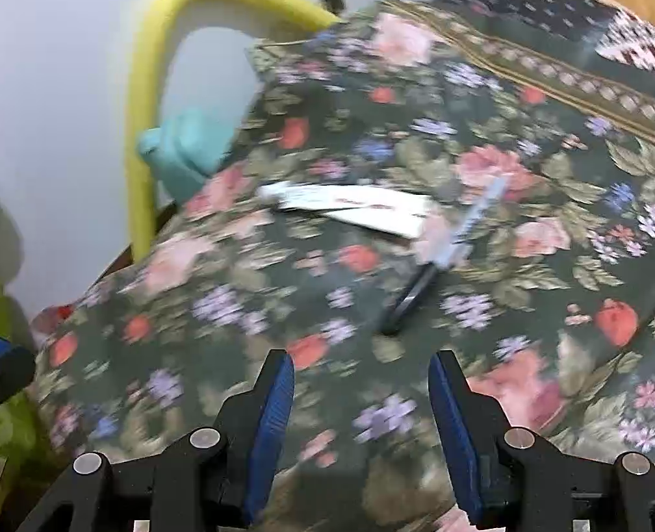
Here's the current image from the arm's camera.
Can the camera see the bedspread right now?
Yes.
Locate the tube with one point. Don't guess: give 'n/a' if it isn't shown.
[349, 206]
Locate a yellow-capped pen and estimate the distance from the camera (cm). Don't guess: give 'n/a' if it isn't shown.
n/a
At which pixel can you see the pen, and how far away, in cm? Don't guess: give 'n/a' if it isn't shown.
[437, 257], 23 cm
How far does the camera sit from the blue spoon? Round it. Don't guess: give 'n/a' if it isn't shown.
n/a
